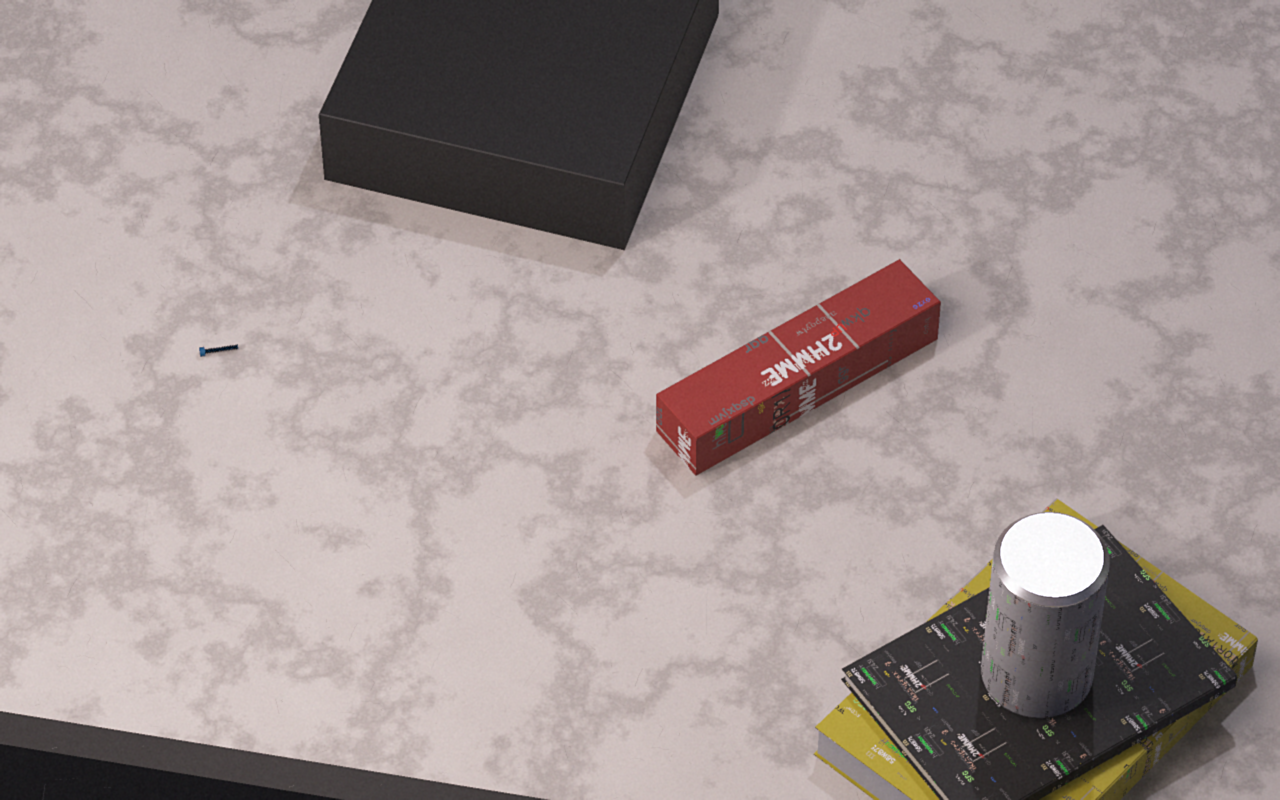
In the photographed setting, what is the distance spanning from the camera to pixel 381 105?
110.56 inches

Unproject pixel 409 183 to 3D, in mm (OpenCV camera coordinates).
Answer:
(-150, -141, 2832)

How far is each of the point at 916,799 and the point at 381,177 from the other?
0.59 meters

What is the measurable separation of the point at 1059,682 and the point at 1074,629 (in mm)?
52

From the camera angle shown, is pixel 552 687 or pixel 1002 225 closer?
pixel 552 687

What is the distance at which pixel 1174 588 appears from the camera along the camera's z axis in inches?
103.12

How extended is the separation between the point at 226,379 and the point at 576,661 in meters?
0.31

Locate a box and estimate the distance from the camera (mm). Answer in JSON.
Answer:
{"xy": [797, 367], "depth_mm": 2710}

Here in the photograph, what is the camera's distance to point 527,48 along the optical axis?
9.312 ft

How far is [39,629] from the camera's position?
8.653ft

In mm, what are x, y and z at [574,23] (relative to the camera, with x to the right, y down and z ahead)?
(-43, -247, 2852)

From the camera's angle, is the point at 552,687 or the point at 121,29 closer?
the point at 552,687

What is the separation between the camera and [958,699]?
8.386 ft

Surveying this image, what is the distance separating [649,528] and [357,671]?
20.6 cm

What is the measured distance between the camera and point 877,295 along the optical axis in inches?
108.10

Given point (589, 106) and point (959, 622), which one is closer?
point (959, 622)

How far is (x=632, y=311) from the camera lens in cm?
278.9

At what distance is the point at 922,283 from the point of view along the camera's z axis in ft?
9.03
